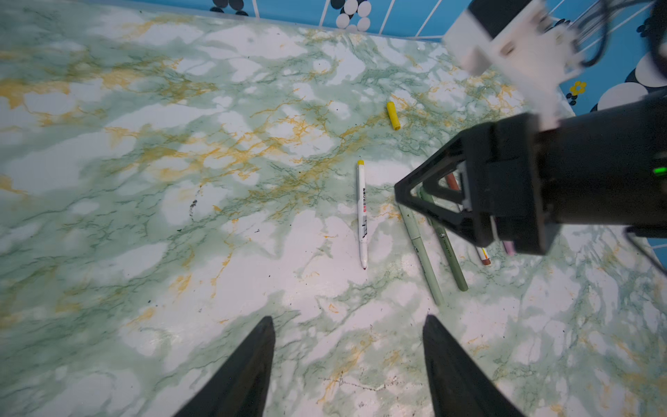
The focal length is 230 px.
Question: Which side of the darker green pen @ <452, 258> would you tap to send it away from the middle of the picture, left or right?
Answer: left

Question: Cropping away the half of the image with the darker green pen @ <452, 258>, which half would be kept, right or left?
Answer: left

